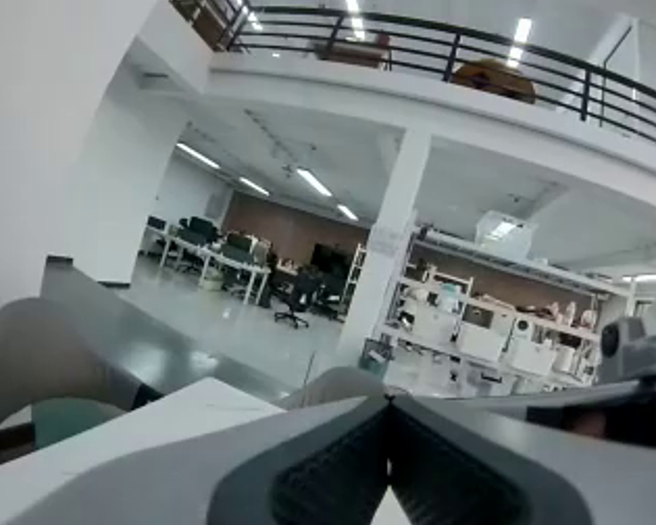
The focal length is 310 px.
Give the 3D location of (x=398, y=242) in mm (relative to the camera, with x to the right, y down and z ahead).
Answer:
(537, -151, 2360)

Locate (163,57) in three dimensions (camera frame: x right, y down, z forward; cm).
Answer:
(-161.5, -186.9, 255.5)

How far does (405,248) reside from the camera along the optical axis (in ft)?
7.88

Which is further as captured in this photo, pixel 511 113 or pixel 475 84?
pixel 475 84

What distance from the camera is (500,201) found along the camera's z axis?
3776 millimetres

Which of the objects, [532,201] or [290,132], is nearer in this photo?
[532,201]

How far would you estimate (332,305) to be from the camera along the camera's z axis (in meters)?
6.12

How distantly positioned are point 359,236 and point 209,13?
432.7 cm

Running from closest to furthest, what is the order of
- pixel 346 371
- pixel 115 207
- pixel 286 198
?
1. pixel 346 371
2. pixel 115 207
3. pixel 286 198

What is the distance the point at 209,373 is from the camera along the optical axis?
246.0 centimetres

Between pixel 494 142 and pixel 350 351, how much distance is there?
6.669 feet

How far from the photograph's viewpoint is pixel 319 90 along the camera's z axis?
2.67 m

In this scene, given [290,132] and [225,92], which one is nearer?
[225,92]

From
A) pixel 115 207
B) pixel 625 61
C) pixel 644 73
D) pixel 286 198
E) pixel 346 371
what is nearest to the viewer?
pixel 346 371

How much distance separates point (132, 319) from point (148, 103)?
3005mm

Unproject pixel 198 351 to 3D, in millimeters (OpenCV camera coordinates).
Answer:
(-1186, 801, 2827)

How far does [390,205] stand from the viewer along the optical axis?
8.009ft

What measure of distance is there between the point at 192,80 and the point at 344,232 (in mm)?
3854

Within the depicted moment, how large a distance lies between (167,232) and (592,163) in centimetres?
694.5

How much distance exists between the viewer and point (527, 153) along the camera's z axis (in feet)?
6.92

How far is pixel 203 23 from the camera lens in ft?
10.08

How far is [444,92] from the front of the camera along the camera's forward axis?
2259mm

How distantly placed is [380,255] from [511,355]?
4.278 ft
